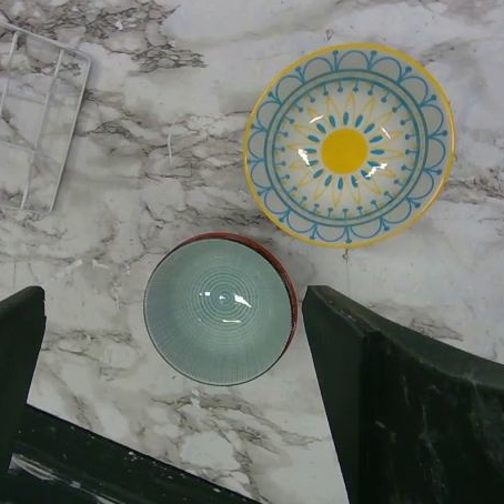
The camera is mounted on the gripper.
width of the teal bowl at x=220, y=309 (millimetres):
113
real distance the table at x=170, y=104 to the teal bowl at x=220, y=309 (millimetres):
185
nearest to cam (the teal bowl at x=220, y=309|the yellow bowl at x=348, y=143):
yellow bowl
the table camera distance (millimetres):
390
